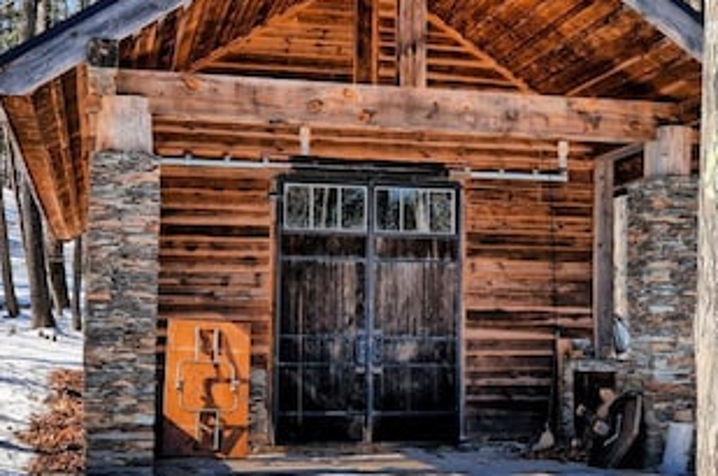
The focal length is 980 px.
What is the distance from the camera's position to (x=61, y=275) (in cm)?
2653

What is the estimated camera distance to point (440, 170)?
1174cm

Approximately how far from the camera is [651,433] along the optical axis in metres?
9.58

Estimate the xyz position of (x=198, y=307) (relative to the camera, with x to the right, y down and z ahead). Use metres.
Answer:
(-1.80, 0.79, 11.04)

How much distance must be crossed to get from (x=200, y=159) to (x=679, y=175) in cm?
523

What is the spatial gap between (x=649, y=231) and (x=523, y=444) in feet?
10.3

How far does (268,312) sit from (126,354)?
287 centimetres

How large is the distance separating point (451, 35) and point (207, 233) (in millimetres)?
3608

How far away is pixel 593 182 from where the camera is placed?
1198 centimetres

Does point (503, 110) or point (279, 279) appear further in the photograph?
point (279, 279)

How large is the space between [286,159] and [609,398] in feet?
14.7

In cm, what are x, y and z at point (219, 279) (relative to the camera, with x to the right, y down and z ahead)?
(-157, 48, 1112)

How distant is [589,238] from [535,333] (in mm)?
1351

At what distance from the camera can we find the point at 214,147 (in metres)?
11.1

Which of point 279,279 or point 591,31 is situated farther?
point 279,279

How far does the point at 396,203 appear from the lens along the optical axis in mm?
11743

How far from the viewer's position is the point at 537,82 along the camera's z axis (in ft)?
37.0

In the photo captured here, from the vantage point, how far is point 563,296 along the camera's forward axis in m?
11.9

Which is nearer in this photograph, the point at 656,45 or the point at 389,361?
the point at 656,45

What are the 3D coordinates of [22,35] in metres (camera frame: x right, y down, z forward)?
(-7.46, -4.48, 22.07)

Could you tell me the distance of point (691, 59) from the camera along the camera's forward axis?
9.06 metres
